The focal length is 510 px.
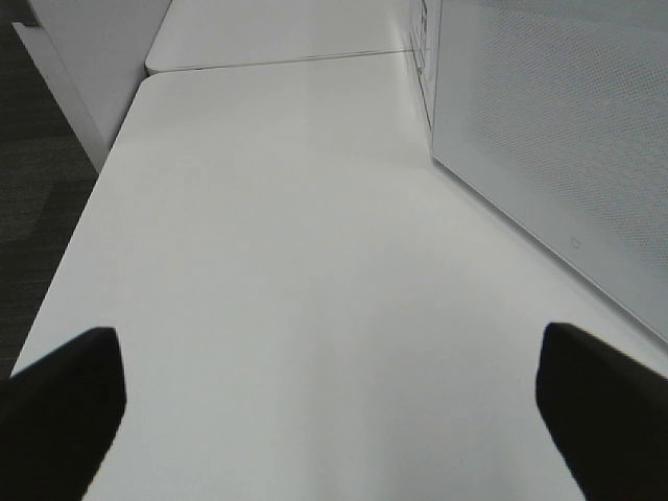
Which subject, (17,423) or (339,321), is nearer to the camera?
(17,423)

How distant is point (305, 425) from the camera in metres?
0.36

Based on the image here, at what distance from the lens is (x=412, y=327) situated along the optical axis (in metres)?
0.40

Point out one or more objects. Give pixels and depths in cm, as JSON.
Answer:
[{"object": "microwave door", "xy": [564, 137], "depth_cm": 36.7}, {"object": "white table", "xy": [313, 231], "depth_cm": 48.4}]

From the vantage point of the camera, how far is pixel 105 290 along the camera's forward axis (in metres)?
0.46

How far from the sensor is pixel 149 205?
53.2cm

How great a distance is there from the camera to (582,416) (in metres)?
0.10

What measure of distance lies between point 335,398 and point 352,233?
159mm

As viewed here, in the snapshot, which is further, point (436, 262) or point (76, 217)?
point (76, 217)

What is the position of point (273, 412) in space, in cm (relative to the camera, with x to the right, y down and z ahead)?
(-4.1, 13.2, 36.9)

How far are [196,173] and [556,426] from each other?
1.631 feet

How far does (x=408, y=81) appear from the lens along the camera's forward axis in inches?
24.88

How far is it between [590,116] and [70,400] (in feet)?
1.12

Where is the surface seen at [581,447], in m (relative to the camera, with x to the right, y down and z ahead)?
(0.050, 0.044, 0.105)

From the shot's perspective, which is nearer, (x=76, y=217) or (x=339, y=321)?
(x=339, y=321)

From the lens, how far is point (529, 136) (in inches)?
15.65

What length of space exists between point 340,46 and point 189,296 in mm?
427

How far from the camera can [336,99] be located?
24.56 inches
